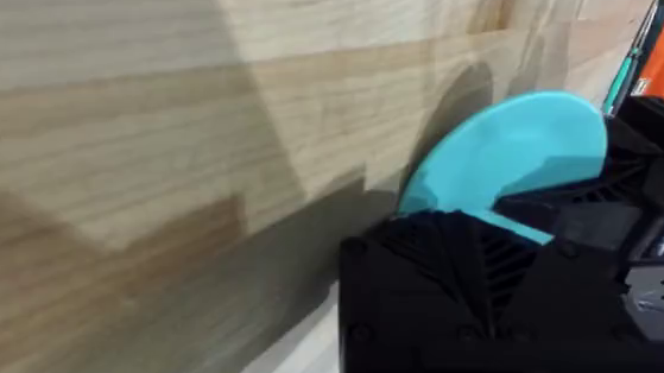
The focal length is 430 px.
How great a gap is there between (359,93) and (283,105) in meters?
0.034

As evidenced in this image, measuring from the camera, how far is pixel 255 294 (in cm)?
13.2

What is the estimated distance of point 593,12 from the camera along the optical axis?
378 mm

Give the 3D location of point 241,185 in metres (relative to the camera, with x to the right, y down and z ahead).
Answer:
(-0.022, 0.000, 0.106)

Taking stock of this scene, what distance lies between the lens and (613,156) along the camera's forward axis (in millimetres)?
242

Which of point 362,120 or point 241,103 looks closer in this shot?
point 241,103

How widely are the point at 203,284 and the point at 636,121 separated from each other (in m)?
0.280

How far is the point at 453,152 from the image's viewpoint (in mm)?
182

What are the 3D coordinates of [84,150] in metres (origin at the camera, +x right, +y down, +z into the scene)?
(-0.041, -0.006, 0.071)

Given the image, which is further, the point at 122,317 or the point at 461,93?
the point at 461,93

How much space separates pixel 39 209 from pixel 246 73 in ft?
0.152

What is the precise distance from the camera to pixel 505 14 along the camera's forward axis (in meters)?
0.204

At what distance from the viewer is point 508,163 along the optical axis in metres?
0.194

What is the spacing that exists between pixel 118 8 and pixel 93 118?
0.058 feet

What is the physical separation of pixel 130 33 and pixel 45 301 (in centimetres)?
4.9

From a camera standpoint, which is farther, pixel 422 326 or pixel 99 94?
pixel 422 326

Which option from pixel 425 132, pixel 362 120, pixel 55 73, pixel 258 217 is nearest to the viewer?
pixel 55 73

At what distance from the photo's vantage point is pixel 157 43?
7.4 cm

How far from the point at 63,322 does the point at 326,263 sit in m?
0.094

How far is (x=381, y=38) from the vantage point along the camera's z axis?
129 millimetres

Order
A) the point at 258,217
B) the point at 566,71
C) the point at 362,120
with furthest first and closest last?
the point at 566,71
the point at 362,120
the point at 258,217

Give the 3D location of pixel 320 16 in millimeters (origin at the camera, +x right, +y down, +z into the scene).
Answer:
(-3, -41, 104)

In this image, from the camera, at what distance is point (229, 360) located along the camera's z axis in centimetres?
13.6
